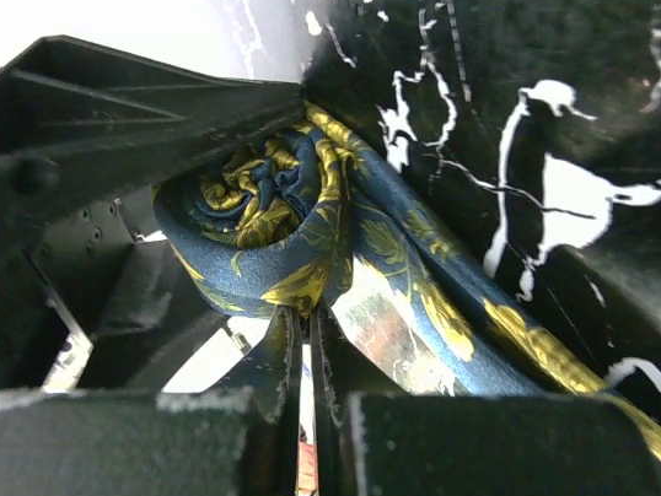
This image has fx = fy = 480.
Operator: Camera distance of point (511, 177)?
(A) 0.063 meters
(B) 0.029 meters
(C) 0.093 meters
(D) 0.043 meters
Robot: C
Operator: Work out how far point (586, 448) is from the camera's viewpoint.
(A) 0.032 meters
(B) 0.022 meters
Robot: A
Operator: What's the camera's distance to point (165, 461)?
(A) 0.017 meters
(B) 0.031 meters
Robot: B
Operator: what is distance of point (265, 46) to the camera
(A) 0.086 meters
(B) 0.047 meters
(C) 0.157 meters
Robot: C
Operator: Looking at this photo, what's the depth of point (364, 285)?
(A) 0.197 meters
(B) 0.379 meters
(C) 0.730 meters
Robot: A
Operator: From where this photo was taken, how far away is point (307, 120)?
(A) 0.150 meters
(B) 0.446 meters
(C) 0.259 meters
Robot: A
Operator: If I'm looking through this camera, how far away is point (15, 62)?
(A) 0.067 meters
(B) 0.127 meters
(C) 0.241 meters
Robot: B
